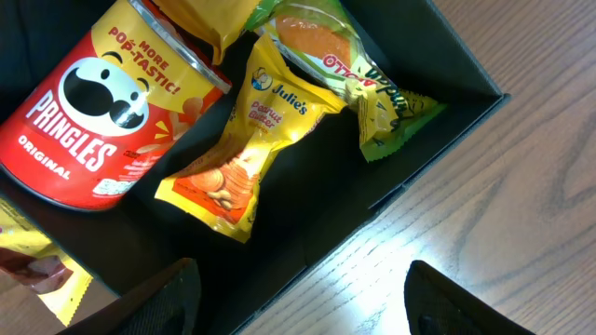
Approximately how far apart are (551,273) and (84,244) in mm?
314

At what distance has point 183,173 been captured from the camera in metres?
0.183

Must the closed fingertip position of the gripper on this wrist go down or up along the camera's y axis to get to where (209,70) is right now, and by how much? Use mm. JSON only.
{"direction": "up", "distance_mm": 81}

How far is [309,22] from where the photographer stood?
0.551ft

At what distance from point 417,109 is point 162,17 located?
0.147 meters

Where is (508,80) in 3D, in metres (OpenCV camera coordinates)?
(0.145, -0.061, 0.208)

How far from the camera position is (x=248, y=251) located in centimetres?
21.8

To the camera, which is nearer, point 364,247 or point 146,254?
point 146,254

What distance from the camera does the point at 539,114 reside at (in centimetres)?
21.2

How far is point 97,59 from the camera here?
0.132 metres

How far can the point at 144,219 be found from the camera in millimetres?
198

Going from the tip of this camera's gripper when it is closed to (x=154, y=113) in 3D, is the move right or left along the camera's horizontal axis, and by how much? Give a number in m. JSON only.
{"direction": "left", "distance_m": 0.068}

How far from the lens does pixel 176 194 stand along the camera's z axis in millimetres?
189

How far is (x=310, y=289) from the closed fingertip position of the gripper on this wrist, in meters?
0.145

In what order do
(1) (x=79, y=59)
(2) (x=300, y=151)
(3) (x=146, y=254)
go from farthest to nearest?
(2) (x=300, y=151) → (3) (x=146, y=254) → (1) (x=79, y=59)

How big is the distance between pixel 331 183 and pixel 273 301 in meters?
0.094

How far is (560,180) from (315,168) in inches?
7.13

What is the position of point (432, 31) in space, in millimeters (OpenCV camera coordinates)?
(60, -62, 135)

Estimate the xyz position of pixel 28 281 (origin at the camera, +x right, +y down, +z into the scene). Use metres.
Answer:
(-0.168, 0.070, 0.185)

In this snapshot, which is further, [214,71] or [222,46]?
[222,46]

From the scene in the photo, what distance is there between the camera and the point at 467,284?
0.230m

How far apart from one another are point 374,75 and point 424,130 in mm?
41

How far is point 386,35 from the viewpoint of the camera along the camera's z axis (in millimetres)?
175

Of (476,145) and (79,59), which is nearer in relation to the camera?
(79,59)

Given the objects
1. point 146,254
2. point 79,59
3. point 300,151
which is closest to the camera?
point 79,59

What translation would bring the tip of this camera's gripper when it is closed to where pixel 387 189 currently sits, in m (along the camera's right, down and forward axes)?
(0.042, -0.024, 0.045)

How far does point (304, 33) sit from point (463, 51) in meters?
0.084
